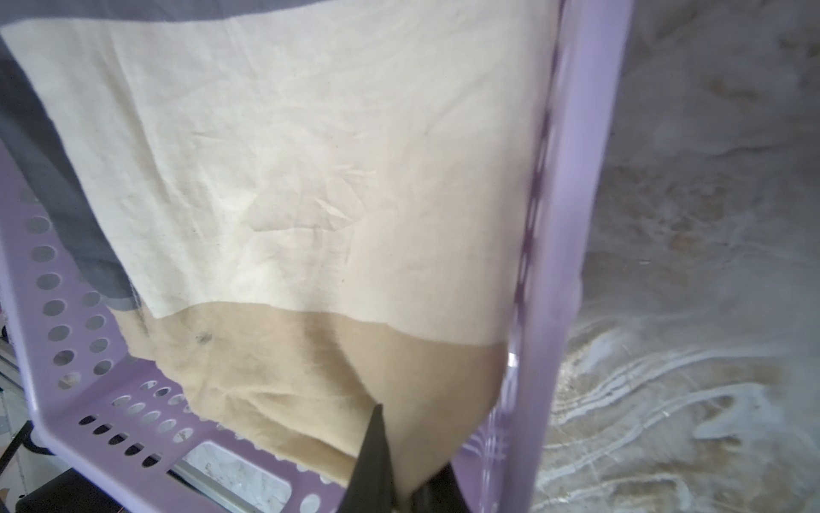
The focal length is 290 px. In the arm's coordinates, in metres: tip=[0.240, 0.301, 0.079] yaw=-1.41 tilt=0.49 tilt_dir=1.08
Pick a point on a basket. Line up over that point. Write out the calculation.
Basket: pixel (112, 415)
Where the gripper would land: (452, 339)
Error right in the image: about -0.180 m
Error up in the image: about -0.048 m
Image right, in the arm's axes = (cos(yaw), sin(yaw)) = (cos(-1.41), sin(-1.41)) = (0.160, -0.987)
Image up, in the arm's axes = (-sin(yaw), cos(yaw)) = (0.987, 0.160)
Move = error right * image right + error up * image up = -0.180 * (0.160, -0.987) + (-0.048) * (0.987, 0.160) = (-0.076, 0.170) m
Target = tip + move = (0.240, 0.301) + (-0.076, 0.170) = (0.164, 0.471) m
Length of the move = sqrt((-0.076)^2 + 0.170^2) = 0.186 m
Already lined up (within 0.02 m)? 0.186 >= 0.02, so no
